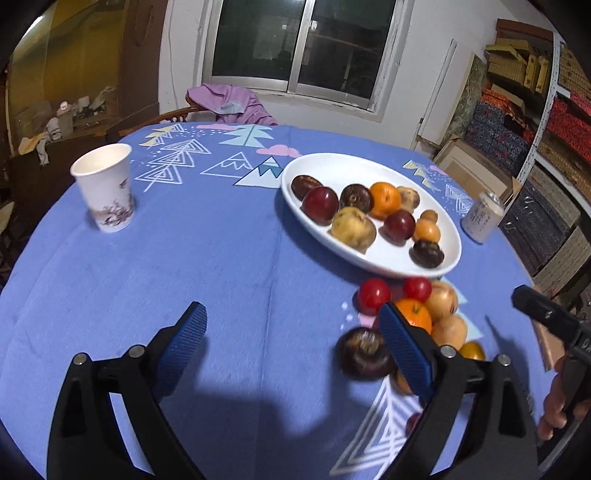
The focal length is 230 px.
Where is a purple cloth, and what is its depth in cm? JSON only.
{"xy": [232, 104], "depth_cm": 85.7}
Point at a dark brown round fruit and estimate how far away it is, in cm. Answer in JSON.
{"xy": [355, 195], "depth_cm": 26.6}
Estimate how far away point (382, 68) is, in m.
1.04
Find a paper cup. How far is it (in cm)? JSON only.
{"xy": [105, 172], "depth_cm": 15.1}
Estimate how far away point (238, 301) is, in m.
0.18
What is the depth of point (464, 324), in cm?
14.6
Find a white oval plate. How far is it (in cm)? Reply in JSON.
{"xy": [335, 170], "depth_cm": 34.6}
